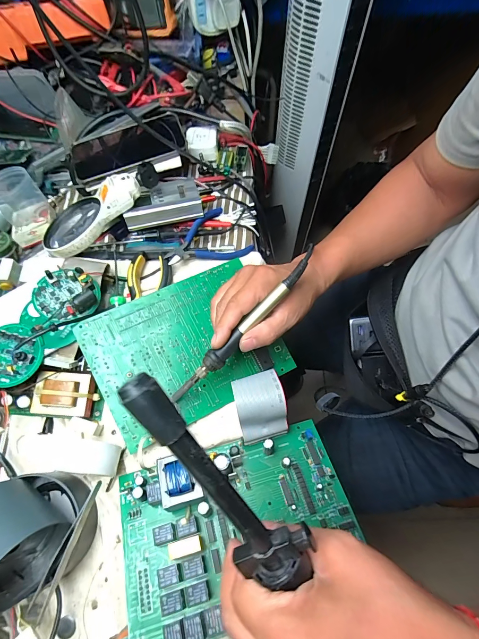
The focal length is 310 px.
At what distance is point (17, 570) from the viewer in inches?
10.03

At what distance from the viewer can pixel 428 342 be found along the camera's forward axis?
0.333 meters

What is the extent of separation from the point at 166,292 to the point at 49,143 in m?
0.338

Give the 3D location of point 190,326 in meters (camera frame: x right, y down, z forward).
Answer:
(-0.059, 0.013, 0.372)

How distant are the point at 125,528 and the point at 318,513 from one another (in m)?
0.197

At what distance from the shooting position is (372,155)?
53.66 inches

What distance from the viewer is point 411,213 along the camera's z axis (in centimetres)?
38.3

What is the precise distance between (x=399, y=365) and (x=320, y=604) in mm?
287

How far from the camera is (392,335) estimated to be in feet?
1.242

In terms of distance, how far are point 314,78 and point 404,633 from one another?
2.622ft

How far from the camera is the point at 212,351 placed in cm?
31.8

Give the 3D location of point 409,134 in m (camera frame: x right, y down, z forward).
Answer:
(0.652, -0.688, 1.276)

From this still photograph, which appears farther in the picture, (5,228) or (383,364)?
(5,228)

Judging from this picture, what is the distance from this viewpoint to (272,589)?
15.0 centimetres

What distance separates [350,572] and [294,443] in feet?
0.606

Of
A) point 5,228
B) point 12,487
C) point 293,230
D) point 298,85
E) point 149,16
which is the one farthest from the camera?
point 293,230

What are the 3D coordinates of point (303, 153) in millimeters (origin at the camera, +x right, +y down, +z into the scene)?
(151, -377, 775)

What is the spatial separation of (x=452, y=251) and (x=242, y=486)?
335 millimetres

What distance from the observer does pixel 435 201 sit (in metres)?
0.385

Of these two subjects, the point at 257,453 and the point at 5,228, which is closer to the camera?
the point at 257,453

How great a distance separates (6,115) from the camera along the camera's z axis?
501 mm

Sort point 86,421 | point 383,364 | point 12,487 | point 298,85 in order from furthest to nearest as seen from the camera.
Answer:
point 298,85 > point 383,364 > point 86,421 > point 12,487

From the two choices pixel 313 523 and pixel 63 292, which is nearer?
pixel 313 523
